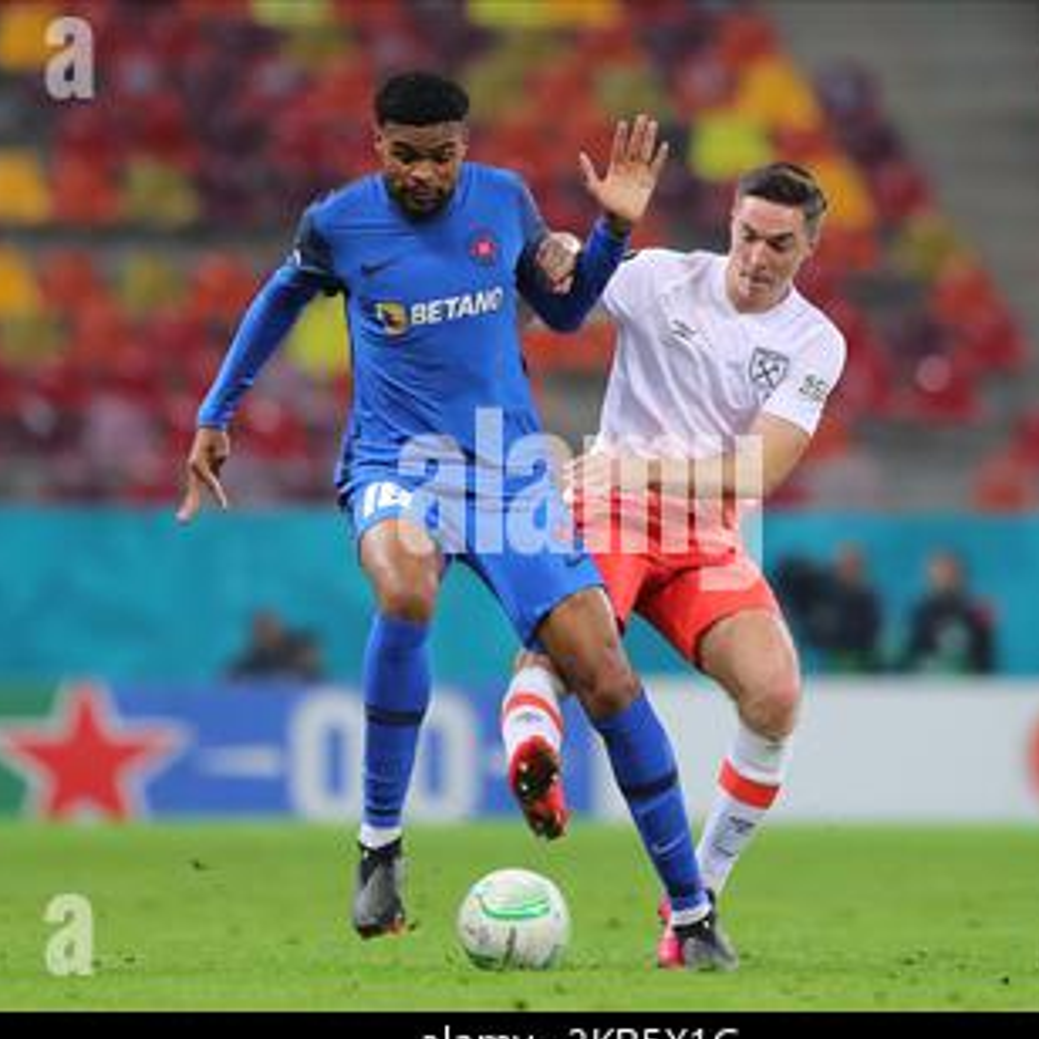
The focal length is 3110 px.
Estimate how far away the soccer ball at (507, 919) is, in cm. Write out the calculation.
Endpoints: (455, 920), (571, 919)
Actual size ≈ 32.8 cm
Apparent size = sqrt((571 - 455)^2 + (920 - 919)^2) = 116 px
Distance from the camera = focal length * actual size / apparent size = 3110 * 32.8 / 116 = 879.4 cm
